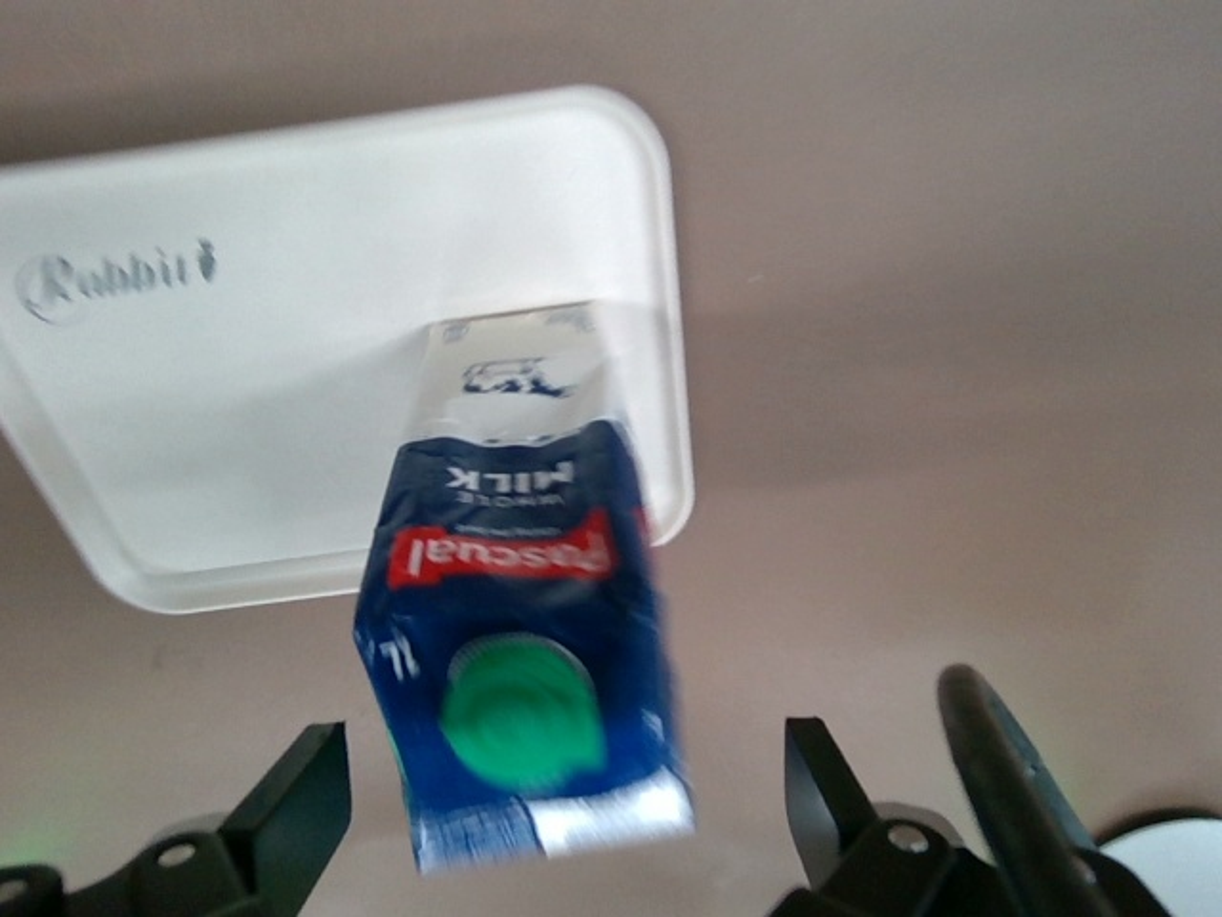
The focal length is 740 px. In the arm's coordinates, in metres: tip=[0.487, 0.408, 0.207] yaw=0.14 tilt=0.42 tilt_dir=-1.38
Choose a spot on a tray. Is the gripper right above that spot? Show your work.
Tray: pixel (251, 421)
Spot straight below the gripper: (566, 730)
Error right in the picture ≈ -0.156 m
Error up in the picture ≈ -0.025 m (measured parallel to the ground, though from here the point appears above the landing spot)
Picture right, in the arm's axes = (cos(yaw), sin(yaw)) = (cos(0.14), sin(0.14)) = (0.990, 0.140)
Picture up, in the arm's axes = (-sin(yaw), cos(yaw)) = (-0.140, 0.990)
Move = error right × picture right + error up × picture up = -0.156 × (0.990, 0.140) + (-0.025) × (-0.140, 0.990) = (-0.151, -0.047) m
New position = tip + move = (0.487, 0.408) + (-0.151, -0.047) = (0.336, 0.361) m
Distance to move = √((-0.151)² + (-0.047)²) = 0.158 m
Lined up (within 0.02 m)? 0.158 ≥ 0.02, so no
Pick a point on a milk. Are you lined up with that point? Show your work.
Milk: pixel (520, 640)
Spot straight below the gripper: (566, 730)
Error right in the picture ≈ -0.010 m
Error up in the picture ≈ 0.019 m
Picture right, in the arm's axes = (cos(yaw), sin(yaw)) = (cos(0.14), sin(0.14)) = (0.990, 0.140)
Picture up, in the arm's axes = (-sin(yaw), cos(yaw)) = (-0.140, 0.990)
Move = error right × picture right + error up × picture up = -0.010 × (0.990, 0.140) + 0.019 × (-0.140, 0.990) = (-0.013, 0.017) m
New position = tip + move = (0.487, 0.408) + (-0.013, 0.017) = (0.474, 0.425) m
Distance to move = √((-0.013)² + 0.017²) = 0.021 m
Lined up (within 0.02 m)? 0.021 ≥ 0.02, so no
